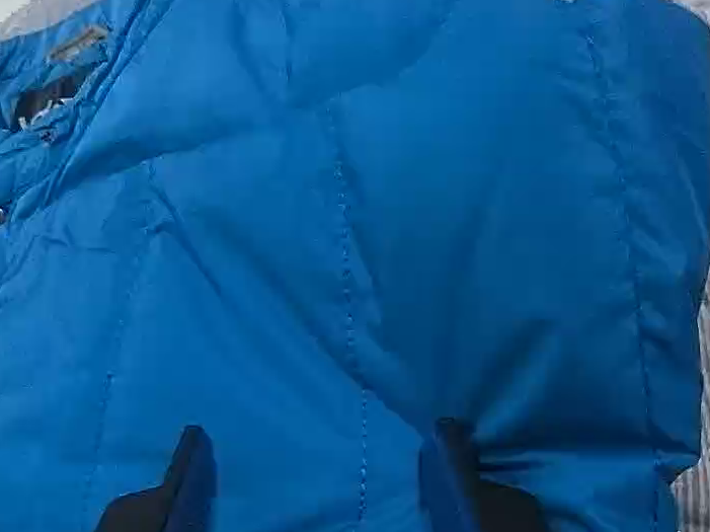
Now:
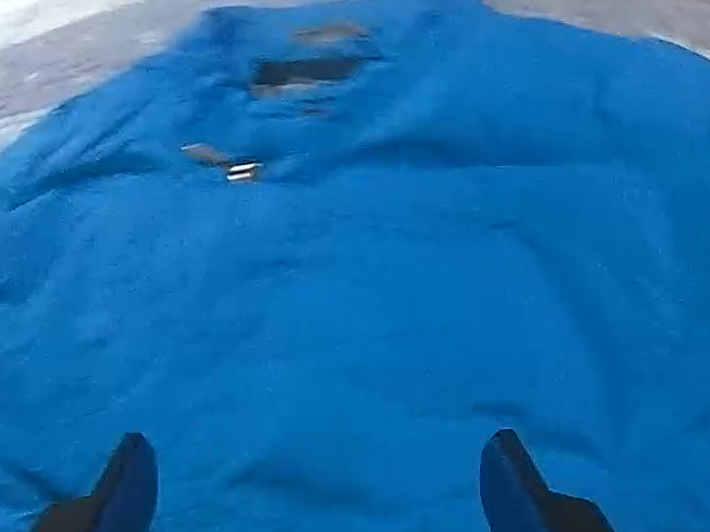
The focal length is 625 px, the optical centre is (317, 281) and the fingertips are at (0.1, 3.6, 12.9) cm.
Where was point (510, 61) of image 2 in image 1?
[205, 24]
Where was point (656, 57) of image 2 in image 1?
out of view
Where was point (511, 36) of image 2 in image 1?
out of view
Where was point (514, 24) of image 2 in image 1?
out of view
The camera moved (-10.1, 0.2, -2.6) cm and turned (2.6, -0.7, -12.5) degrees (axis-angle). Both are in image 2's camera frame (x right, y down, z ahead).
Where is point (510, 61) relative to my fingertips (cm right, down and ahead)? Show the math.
Match in image 1: (205, 24)
Lens distortion: too large to triangulate
Estimated depth ≈ 24.7 cm
Right of the camera ≈ 8.3 cm
Down from the camera ≈ -9.5 cm
Offset = (right, down, depth) - fingertips = (8.3, -9.5, 24.7) - (0.1, 3.6, 12.9) = (8.2, -13.1, 11.8) cm
Between the fingers? no
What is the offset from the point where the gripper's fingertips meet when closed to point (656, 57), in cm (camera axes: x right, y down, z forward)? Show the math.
Match in image 1: out of view, so can't triangulate
Estimated depth ≈ 21.4 cm
Right of the camera ≈ 13.8 cm
Down from the camera ≈ -9.1 cm
Offset = (right, down, depth) - fingertips = (13.8, -9.1, 21.4) - (0.1, 3.6, 12.9) = (13.7, -12.7, 8.5) cm
Between the fingers? no
